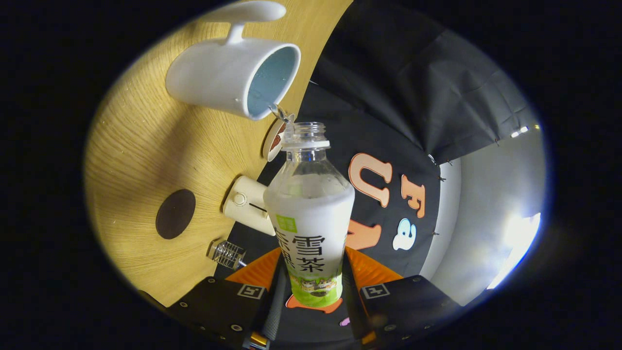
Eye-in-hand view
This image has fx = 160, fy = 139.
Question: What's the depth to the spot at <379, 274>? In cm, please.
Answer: 8.5 cm.

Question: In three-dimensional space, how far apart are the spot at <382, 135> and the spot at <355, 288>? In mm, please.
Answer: 1077 mm.

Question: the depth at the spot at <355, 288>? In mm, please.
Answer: 73 mm.

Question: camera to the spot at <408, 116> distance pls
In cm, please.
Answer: 84.4 cm.

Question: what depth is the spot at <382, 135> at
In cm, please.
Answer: 96.3 cm.

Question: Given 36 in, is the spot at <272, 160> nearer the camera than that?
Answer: Yes.

